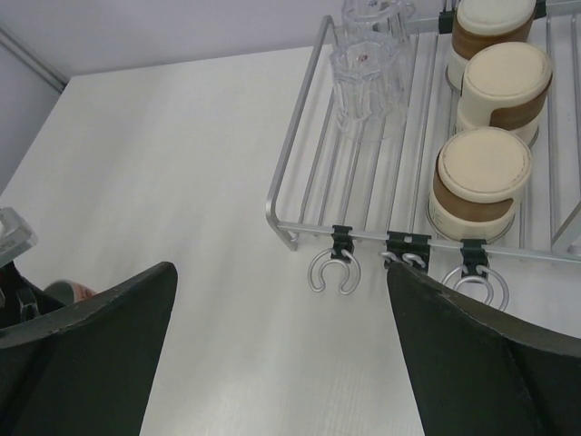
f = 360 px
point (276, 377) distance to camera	37.4 cm
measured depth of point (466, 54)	35.3 cm
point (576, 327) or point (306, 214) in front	point (576, 327)
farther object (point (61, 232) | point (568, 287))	point (61, 232)
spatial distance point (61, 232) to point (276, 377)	45.4 cm
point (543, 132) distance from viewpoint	39.1 cm
